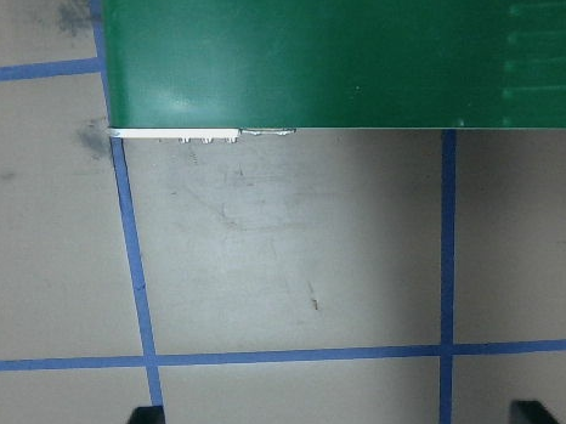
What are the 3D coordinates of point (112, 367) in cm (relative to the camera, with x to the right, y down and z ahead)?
(-14.2, 12.9, 46.9)

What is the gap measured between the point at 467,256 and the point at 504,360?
0.095 metres

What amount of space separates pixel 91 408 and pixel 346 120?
33.4 centimetres

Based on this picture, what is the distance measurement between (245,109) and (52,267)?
222mm

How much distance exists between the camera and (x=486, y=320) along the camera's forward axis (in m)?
0.439

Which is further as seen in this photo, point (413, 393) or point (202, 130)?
point (413, 393)

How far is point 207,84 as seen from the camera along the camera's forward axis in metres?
0.334

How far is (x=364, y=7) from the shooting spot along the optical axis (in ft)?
1.043

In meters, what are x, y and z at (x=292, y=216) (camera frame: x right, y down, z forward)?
(0.007, 0.004, 0.425)

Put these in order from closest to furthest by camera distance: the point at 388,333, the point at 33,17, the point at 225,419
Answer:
the point at 33,17
the point at 388,333
the point at 225,419

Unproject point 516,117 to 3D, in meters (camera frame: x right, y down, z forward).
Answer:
(0.137, -0.056, 0.328)

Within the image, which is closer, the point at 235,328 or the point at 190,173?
the point at 190,173

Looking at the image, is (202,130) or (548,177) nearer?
(202,130)

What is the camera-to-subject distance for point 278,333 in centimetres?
45.2

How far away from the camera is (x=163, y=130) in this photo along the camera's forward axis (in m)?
0.343

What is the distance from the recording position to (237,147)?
41.3cm

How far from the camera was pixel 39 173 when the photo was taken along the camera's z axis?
0.427 m

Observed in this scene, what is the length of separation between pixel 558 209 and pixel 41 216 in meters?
0.390

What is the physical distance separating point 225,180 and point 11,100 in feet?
0.544

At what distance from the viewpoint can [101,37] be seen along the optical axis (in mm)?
397

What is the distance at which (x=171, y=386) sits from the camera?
0.471 meters

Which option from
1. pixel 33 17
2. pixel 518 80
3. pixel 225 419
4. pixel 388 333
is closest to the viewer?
pixel 518 80

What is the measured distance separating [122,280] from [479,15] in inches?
12.53
